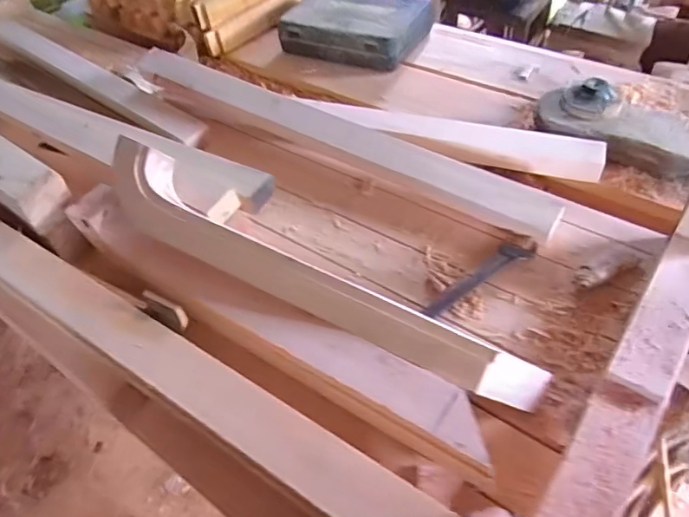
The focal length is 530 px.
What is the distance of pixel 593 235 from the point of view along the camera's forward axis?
69.1 centimetres

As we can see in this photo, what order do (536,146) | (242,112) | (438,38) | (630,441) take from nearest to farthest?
(630,441), (536,146), (242,112), (438,38)

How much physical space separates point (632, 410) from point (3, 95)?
3.908 feet

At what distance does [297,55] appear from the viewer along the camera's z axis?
113.8cm

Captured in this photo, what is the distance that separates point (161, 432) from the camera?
545 mm

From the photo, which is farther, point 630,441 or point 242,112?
point 242,112

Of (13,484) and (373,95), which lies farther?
(13,484)

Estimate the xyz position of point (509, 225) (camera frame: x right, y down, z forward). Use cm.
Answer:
(22.6, -4.5, 73.0)

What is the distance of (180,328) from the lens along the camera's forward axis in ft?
1.961

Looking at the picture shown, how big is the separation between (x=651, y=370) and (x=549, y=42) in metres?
2.326

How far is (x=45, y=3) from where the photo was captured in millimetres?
1871

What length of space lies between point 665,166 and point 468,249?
1.078 ft

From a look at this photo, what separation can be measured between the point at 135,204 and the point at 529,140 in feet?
1.899

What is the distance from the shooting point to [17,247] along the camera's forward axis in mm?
648

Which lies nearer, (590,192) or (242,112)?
(590,192)

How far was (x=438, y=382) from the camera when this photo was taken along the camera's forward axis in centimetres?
50.8

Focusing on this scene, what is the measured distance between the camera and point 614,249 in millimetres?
673

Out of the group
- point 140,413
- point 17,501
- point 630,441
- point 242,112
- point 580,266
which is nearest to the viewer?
point 630,441

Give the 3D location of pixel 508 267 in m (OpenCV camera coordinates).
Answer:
(0.207, 0.012, 0.674)

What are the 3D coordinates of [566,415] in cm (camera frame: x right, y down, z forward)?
(22.7, 16.0, 54.5)

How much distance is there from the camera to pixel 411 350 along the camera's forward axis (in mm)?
535

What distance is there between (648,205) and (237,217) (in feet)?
1.908

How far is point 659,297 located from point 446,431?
0.299 m
